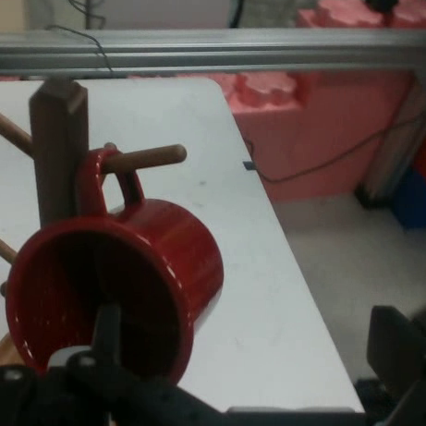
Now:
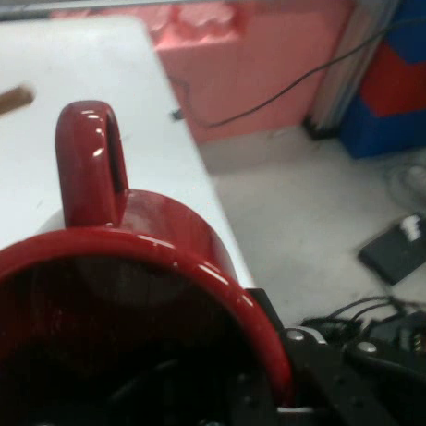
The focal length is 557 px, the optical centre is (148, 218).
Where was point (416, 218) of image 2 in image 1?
out of view
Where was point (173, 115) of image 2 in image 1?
[244, 165]
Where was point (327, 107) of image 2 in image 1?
[381, 177]
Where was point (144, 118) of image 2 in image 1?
[220, 167]
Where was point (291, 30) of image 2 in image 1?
[350, 102]
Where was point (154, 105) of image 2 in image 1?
[230, 156]
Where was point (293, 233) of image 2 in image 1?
[345, 296]
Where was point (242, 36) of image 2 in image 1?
[303, 105]
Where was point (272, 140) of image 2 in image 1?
[325, 206]
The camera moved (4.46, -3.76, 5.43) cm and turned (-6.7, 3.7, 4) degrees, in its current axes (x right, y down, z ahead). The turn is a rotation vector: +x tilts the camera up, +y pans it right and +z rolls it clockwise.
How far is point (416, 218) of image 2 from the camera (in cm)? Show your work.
Match in image 1: out of view, so can't triangulate
Depth by eye ≈ 131.6 cm
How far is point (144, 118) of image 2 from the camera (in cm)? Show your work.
Match in image 1: (220, 167)
Lens distortion: small
With the camera's turn undone = (220, 167) rotated by (6.7, -3.7, -4) degrees = (179, 97)
Disparity in x = 179 - 144 = 35 px
Pixels from centre = 179 - 148 = 31 px
Depth = (focal length × move right - pixels from centre × move ahead) / disparity = (557 × 4.46 - 31 × 5.43) / 35 = (2484.22 - 168.33) / 35 = 2315.89 / 35 = 66.2 cm
